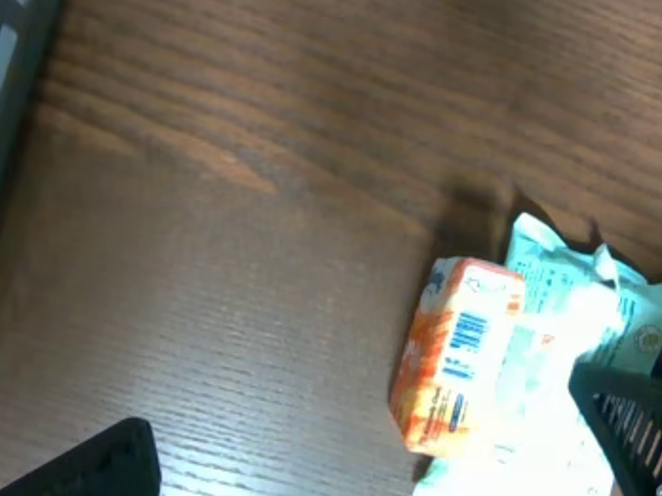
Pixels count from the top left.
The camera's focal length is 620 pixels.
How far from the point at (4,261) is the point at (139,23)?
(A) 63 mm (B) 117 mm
B
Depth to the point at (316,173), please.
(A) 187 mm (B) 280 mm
B
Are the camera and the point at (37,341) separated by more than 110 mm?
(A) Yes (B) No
A
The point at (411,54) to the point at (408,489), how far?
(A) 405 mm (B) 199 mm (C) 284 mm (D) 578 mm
B
